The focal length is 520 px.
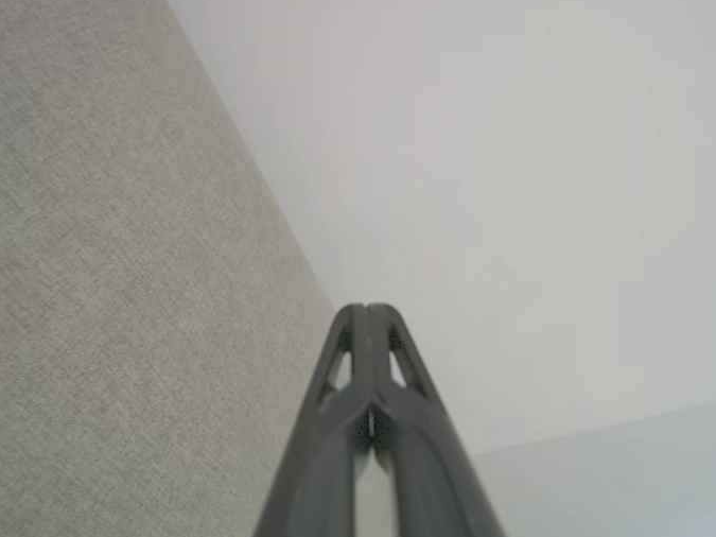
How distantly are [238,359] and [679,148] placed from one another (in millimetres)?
514

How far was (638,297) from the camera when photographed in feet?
2.187

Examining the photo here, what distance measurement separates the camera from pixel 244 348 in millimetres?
303

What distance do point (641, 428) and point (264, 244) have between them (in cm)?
70.3

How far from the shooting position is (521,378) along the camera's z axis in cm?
77.2

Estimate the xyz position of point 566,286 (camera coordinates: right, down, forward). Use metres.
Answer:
(0.269, 0.022, 0.666)

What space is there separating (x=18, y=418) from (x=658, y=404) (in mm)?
833

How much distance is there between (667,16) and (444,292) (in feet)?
1.287

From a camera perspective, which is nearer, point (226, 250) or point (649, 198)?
point (226, 250)

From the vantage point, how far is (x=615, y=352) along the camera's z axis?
2.377ft

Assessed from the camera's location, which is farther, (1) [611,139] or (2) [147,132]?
(1) [611,139]

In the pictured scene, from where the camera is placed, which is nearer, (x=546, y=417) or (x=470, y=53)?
(x=470, y=53)

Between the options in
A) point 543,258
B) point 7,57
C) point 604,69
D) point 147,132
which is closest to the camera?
point 7,57

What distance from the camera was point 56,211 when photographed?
0.683ft

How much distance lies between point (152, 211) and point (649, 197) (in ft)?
1.781

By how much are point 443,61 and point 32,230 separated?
0.435m

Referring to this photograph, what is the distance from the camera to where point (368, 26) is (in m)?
0.508

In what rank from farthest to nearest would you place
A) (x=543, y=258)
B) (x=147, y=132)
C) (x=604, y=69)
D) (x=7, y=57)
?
1. (x=543, y=258)
2. (x=604, y=69)
3. (x=147, y=132)
4. (x=7, y=57)

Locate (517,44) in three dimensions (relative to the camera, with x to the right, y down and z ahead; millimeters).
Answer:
(159, -224, 505)

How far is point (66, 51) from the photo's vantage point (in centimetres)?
24.1

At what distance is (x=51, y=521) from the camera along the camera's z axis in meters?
0.174

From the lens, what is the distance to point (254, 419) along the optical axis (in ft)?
0.951

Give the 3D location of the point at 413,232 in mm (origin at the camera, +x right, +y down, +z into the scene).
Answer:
(69, -44, 641)
